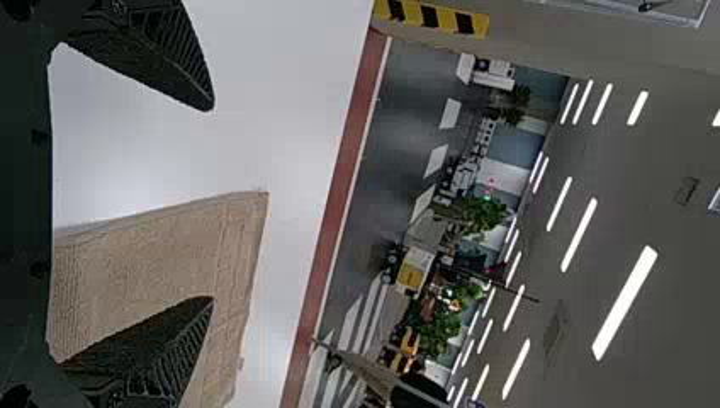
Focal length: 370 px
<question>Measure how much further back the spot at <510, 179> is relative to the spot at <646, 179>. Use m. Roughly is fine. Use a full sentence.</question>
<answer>From the viewpoint, the spot at <510, 179> is farther than the spot at <646, 179> by approximately 9.1m.</answer>
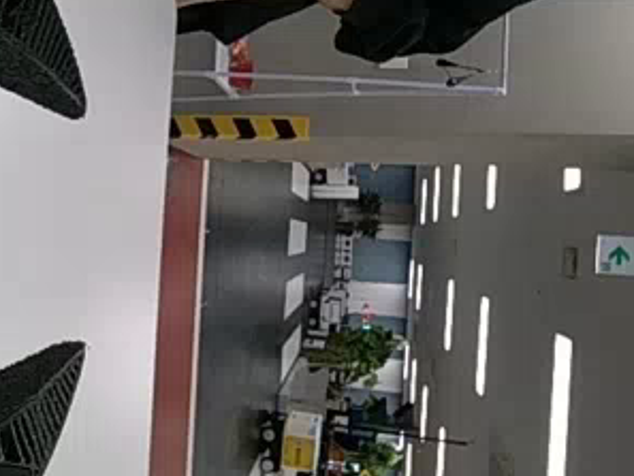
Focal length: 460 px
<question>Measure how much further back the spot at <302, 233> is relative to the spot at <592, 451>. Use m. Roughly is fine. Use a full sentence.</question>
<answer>From the viewpoint, the spot at <302, 233> is farther than the spot at <592, 451> by approximately 4.8m.</answer>
